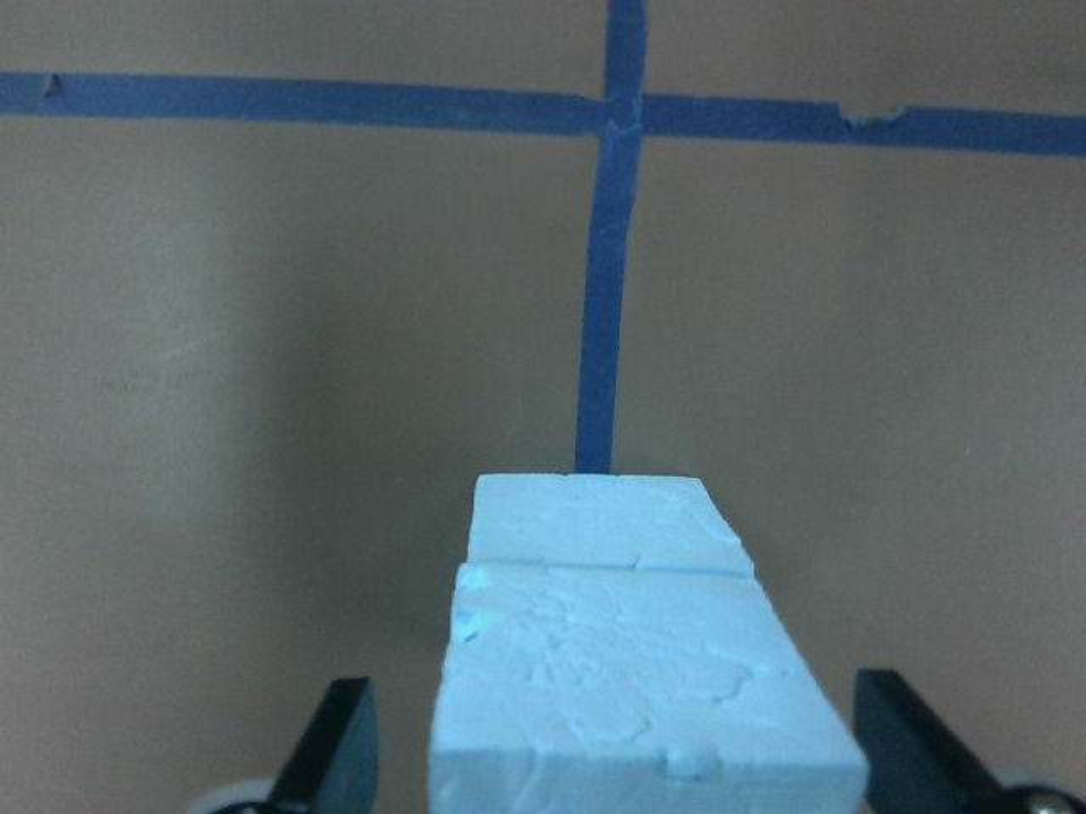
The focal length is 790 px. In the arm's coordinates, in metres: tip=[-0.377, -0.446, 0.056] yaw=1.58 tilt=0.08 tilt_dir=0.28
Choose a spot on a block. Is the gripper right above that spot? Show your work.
Block: pixel (608, 521)
Going straight down, the gripper lands at: (587, 570)
Error right in the picture ≈ 0.003 m
Error up in the picture ≈ 0.027 m
Picture right, in the arm's axes = (cos(yaw), sin(yaw)) = (cos(1.58), sin(1.58)) = (-0.009, 1.000)
Picture up, in the arm's axes = (-sin(yaw), cos(yaw)) = (-1.000, -0.009)
Move = error right * picture right + error up * picture up = 0.003 * (-0.009, 1.000) + 0.027 * (-1.000, -0.009) = (-0.027, 0.003) m
New position = tip + move = (-0.377, -0.446) + (-0.027, 0.003) = (-0.404, -0.443) m
Length of the move = sqrt((-0.027)^2 + 0.003^2) = 0.027 m
Lined up (within 0.02 m)? 0.027 >= 0.02, so no
